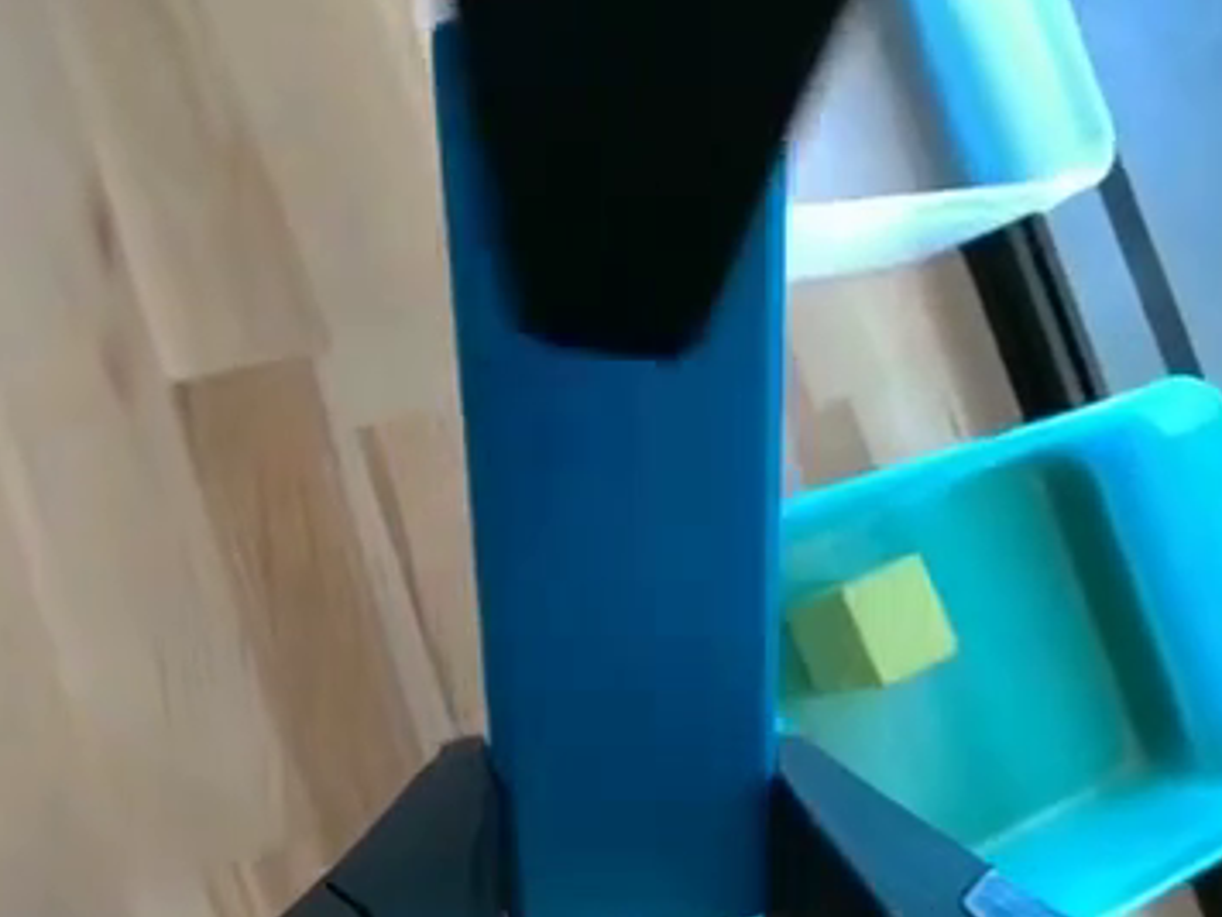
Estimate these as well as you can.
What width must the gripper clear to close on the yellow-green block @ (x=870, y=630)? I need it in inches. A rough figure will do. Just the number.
1
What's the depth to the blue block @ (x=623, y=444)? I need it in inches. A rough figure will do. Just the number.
3
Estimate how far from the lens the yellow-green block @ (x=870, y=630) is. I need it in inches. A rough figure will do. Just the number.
12
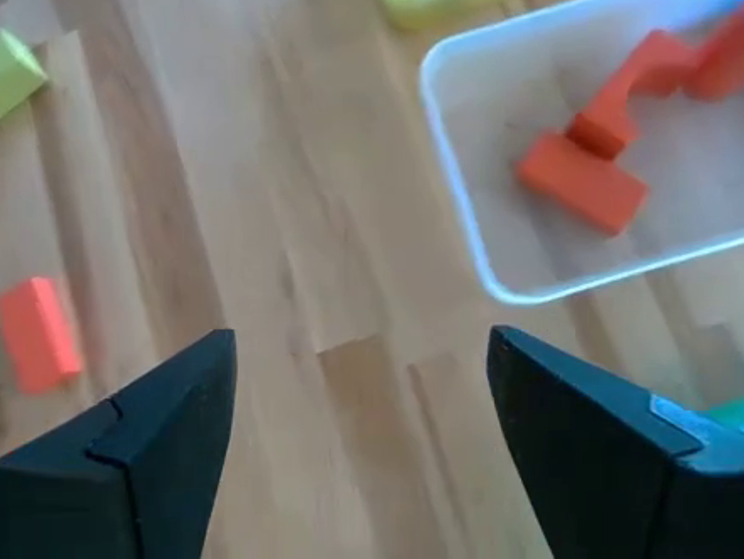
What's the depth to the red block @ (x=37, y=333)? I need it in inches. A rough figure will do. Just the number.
12
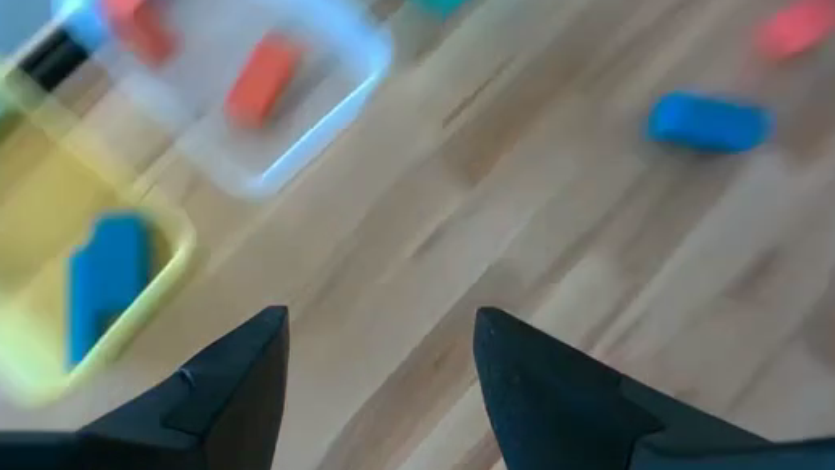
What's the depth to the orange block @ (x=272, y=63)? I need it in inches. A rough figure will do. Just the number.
14
